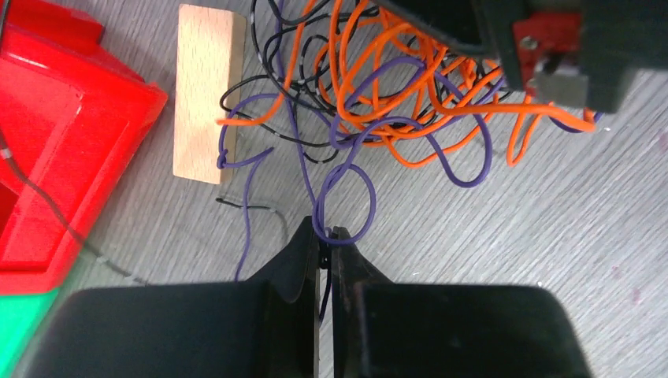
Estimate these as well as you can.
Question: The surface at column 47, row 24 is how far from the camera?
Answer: The surface at column 47, row 24 sits about 12.9 cm away.

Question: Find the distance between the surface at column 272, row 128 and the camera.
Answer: Looks like 16.2 cm.

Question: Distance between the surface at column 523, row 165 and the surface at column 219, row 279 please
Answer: The distance is about 16.4 cm.

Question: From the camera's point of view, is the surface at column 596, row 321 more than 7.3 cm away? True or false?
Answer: true

